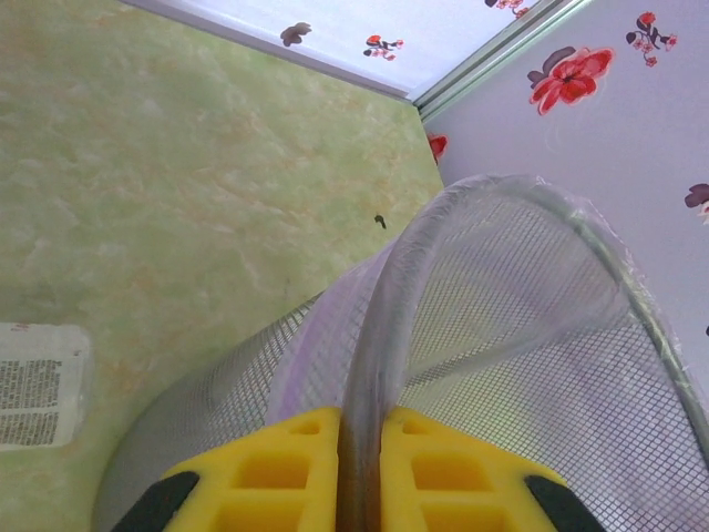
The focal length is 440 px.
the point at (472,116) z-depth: 75.0 centimetres.
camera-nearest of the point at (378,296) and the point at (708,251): The point at (378,296).
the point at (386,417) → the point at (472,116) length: 75.1 centimetres.
